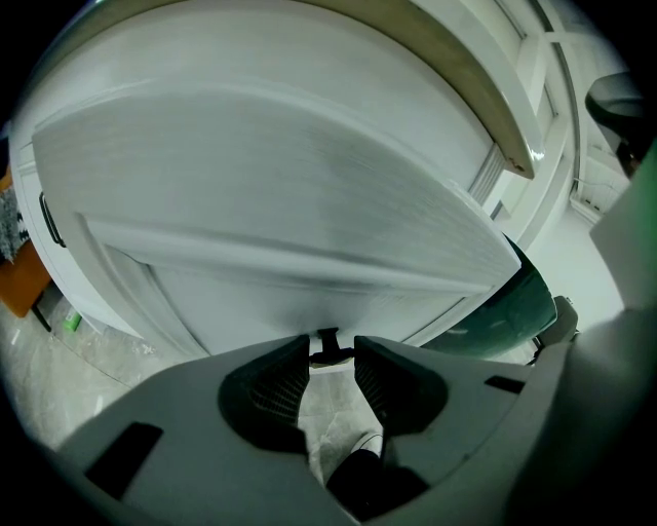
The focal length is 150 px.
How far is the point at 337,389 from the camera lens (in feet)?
1.627

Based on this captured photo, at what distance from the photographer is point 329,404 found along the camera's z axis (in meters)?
0.448

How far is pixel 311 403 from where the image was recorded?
0.435 metres
